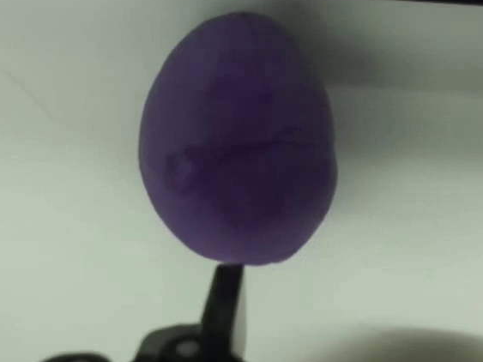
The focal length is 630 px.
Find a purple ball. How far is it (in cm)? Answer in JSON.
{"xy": [238, 135], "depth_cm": 18.9}
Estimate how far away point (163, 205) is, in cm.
19.7
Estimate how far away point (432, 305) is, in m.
0.255
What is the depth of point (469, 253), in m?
0.248
